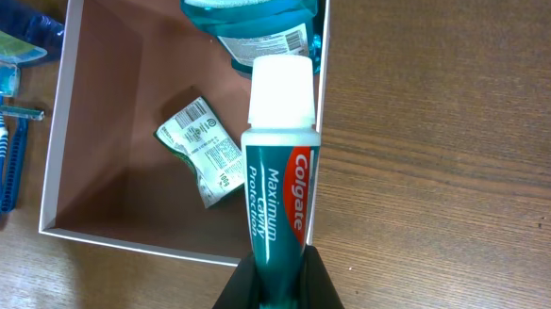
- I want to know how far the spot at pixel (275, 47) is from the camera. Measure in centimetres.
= 21.1
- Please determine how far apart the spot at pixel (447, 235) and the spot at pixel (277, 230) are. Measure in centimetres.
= 23.4
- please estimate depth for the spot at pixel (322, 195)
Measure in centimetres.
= 27.3
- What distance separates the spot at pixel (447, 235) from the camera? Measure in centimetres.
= 25.4
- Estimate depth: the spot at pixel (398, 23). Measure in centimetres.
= 27.5
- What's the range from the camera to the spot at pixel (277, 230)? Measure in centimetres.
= 7.3
